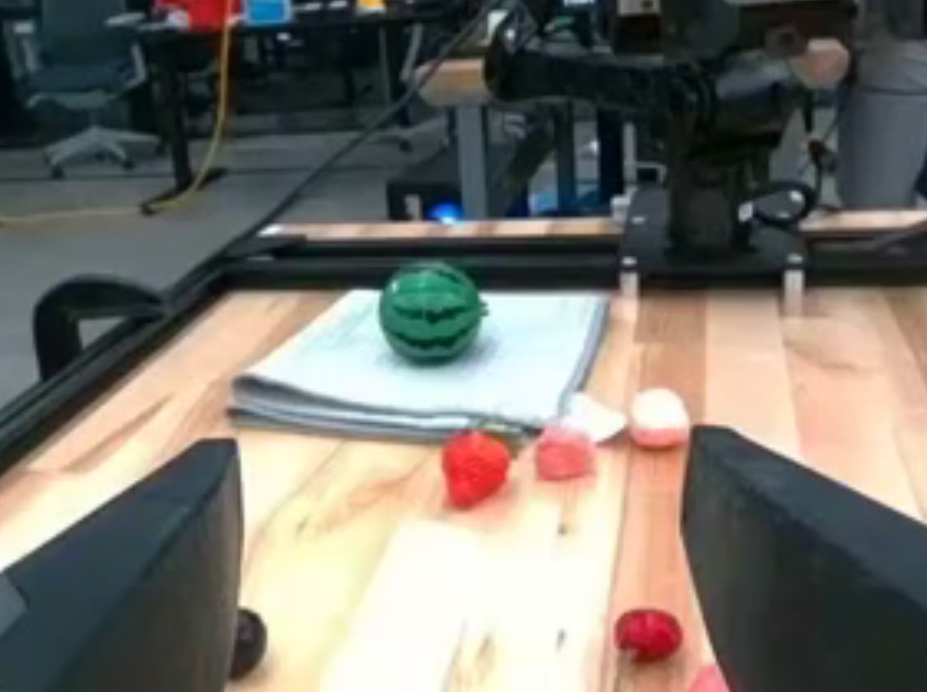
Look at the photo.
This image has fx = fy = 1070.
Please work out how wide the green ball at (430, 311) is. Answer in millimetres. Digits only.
60
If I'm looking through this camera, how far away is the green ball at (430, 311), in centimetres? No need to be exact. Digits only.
62
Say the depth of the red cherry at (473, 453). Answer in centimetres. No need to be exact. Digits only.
50
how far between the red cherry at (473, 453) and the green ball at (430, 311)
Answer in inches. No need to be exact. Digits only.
5
